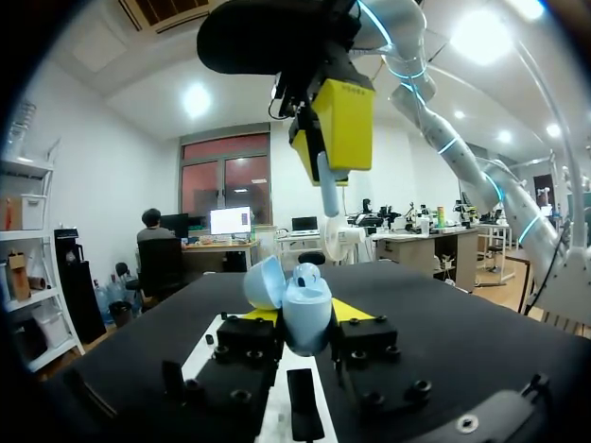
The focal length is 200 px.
| closer to camera (the point at (251,83) vs the point at (313,388)) | the point at (313,388) |
| range to the point at (302,248) | 2.28m |
| the point at (340,248) camera depth | 1.22m |
| depth of the point at (183,151) | 2.96m |
| sensor-to-point at (213,79) distance | 1.62m |
| the point at (423,157) z-depth | 2.72m |
| direct distance the point at (423,157)–the point at (302,248) | 2.53m |
